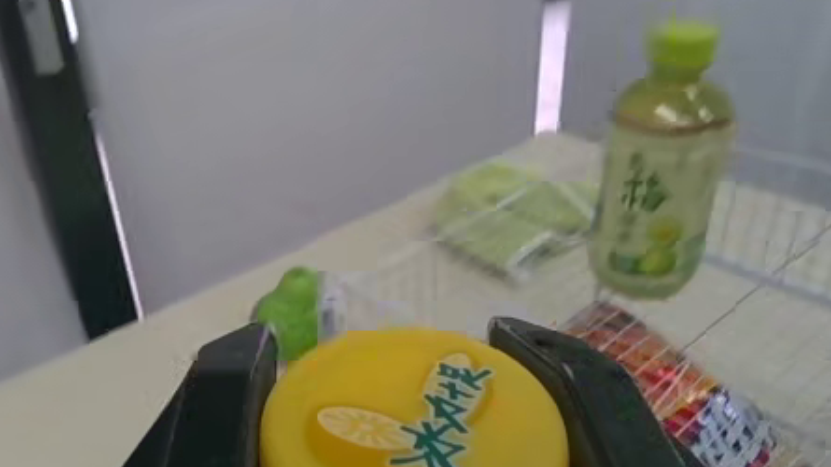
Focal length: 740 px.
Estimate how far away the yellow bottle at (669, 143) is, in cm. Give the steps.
Physical size ≈ 15.4 cm
Opposite edges: (643, 296), (690, 21)
Apparent size = √((690 − 643)² + (296 − 21)²) = 279 px
Depth = focal length × physical size ÷ apparent size = 740 × 15.4 ÷ 279 = 40.8 cm
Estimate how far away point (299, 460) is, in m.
0.07
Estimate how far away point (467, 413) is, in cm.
7.5
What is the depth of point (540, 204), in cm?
74.6
